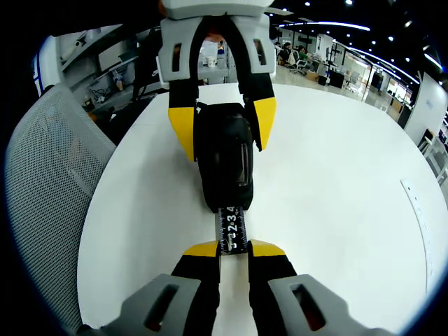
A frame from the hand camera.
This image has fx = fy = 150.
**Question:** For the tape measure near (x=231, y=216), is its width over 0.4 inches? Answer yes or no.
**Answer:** yes

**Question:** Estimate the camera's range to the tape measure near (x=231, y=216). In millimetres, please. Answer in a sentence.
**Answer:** In camera coordinates, the tape measure near (x=231, y=216) has a depth of 131 millimetres.

